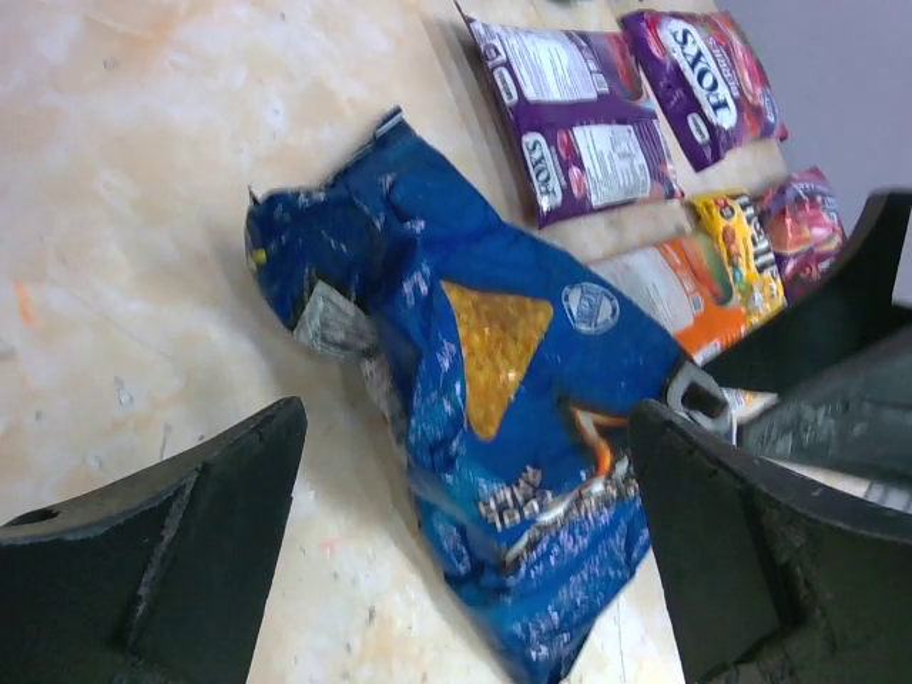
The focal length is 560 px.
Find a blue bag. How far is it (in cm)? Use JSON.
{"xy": [520, 356], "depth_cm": 24.4}
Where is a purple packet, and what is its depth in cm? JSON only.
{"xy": [577, 107], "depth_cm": 34.3}
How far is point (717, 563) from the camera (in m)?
0.096
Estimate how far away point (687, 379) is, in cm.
24.9
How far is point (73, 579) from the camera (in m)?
0.063
